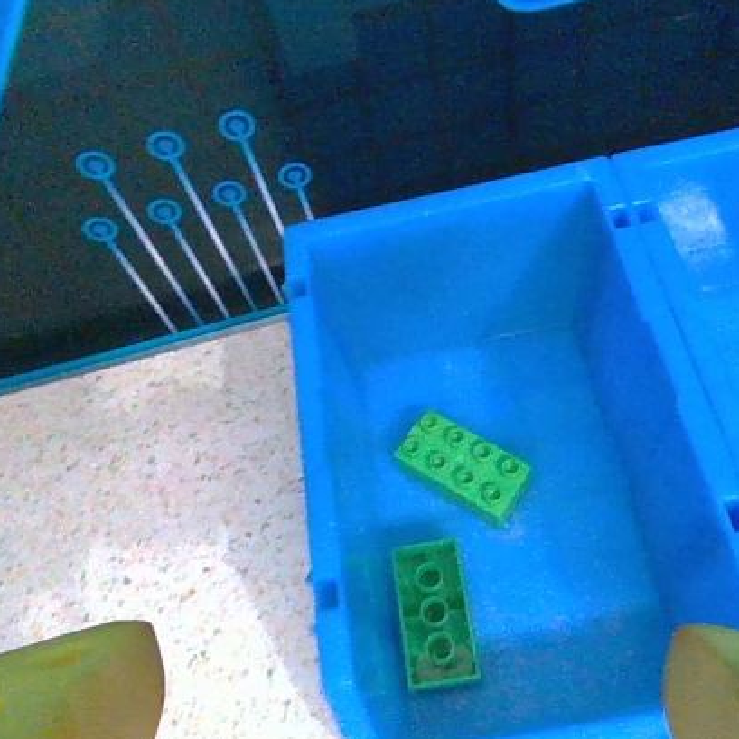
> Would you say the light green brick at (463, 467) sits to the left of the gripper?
nope
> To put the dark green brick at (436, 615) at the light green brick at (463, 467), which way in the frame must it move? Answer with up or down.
up
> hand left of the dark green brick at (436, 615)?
yep
